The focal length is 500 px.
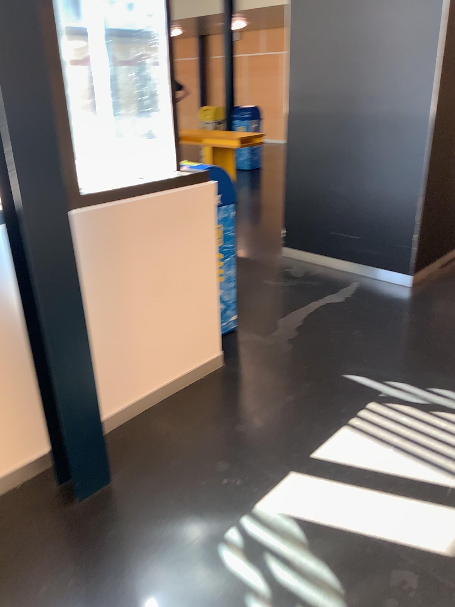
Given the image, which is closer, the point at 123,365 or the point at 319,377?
the point at 123,365

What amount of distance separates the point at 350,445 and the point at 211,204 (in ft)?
4.62

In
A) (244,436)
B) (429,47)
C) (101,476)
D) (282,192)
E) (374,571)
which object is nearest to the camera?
(374,571)

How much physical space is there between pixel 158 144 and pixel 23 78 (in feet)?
3.33

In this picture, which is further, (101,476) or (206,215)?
(206,215)

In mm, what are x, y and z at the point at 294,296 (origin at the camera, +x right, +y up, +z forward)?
(507, 4, 3781)

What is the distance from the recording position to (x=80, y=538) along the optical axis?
183 cm

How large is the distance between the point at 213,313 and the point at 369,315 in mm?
1198

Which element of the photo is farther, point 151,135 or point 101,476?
point 151,135

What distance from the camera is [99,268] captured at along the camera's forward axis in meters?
2.16

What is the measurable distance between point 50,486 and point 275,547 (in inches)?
37.2

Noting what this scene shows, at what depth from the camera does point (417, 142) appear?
3471 mm

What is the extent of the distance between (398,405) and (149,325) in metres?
1.29

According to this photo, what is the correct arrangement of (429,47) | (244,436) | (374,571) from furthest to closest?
1. (429,47)
2. (244,436)
3. (374,571)

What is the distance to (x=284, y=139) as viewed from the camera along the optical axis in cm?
423

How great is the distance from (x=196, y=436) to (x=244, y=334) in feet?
3.41

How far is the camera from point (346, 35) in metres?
3.59

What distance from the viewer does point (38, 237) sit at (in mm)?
1588

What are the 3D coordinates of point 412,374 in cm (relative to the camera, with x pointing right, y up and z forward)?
(102, -43, 275)

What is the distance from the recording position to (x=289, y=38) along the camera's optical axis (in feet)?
12.6

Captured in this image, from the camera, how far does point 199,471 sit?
2.12m

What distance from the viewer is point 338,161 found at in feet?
12.9

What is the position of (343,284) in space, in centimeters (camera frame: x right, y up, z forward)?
(92, 10, 396)
